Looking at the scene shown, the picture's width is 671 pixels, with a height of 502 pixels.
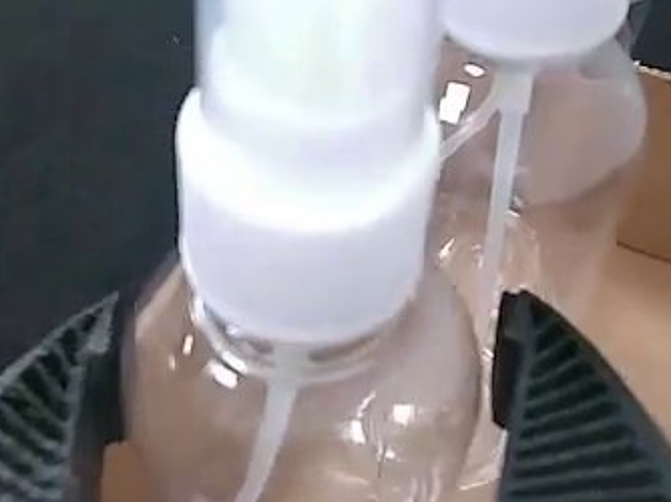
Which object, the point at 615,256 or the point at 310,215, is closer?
the point at 310,215

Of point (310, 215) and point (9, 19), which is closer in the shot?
point (310, 215)

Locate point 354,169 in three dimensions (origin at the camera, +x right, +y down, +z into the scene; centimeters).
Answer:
(0.2, -0.7, 7.8)

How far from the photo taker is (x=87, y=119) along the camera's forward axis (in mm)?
260

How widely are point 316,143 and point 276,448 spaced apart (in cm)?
4.1

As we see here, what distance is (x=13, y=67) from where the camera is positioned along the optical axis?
0.273 meters

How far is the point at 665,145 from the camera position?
21.2cm

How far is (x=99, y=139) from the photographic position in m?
0.254

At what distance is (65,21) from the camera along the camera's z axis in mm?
289

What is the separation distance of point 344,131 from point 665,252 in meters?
0.173

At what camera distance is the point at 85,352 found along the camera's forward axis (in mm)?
105

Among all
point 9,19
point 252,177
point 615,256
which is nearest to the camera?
point 252,177

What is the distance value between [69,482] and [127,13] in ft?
0.757

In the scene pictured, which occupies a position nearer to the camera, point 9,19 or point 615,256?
point 615,256

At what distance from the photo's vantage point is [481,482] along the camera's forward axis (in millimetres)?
194

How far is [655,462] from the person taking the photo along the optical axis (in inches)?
3.98

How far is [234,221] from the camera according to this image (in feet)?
0.261

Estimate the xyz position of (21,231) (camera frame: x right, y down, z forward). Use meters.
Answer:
(-0.081, -0.005, 0.231)

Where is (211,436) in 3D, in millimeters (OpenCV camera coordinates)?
(-14, 21, 102)

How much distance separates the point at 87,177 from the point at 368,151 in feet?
0.595

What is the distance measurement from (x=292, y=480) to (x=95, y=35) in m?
0.216

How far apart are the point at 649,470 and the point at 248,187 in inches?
2.11

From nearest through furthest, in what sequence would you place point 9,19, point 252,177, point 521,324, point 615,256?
point 252,177, point 521,324, point 615,256, point 9,19
